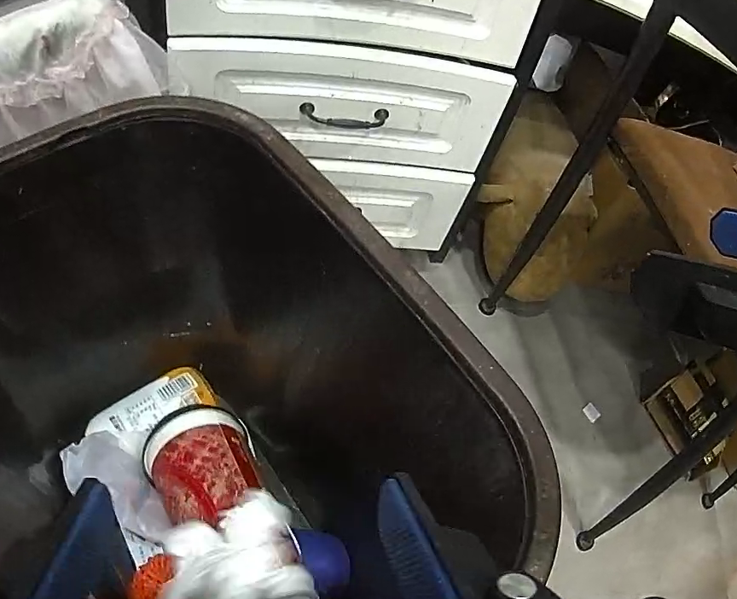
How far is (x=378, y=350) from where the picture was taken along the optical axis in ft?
0.81

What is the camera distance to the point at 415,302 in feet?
0.70

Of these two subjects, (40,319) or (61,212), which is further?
(40,319)

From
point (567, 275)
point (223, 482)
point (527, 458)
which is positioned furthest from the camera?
point (567, 275)

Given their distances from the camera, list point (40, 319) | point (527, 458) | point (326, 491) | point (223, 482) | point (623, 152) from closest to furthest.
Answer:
point (527, 458) → point (40, 319) → point (223, 482) → point (326, 491) → point (623, 152)

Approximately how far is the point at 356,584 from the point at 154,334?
0.24m

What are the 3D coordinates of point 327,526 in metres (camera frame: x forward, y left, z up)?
(0.385, 0.027, -0.178)

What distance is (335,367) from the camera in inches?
11.26

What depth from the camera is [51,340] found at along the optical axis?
0.990ft

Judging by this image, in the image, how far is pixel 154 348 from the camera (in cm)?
38.9

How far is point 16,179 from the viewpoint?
220 mm

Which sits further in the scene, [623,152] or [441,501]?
[623,152]

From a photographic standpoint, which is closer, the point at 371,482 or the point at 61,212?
the point at 61,212

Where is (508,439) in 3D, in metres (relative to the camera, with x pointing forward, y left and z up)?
(0.190, -0.055, -0.051)

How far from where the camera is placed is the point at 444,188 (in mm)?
774

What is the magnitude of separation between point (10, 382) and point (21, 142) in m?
0.16

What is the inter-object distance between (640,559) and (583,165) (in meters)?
0.63

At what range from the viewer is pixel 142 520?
0.32 metres

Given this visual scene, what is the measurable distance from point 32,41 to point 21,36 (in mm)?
16

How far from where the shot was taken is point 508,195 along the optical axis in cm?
83.7

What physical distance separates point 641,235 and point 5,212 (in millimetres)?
973

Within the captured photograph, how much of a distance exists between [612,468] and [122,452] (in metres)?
0.80

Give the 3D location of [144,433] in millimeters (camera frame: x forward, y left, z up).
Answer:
(382, 177, -107)
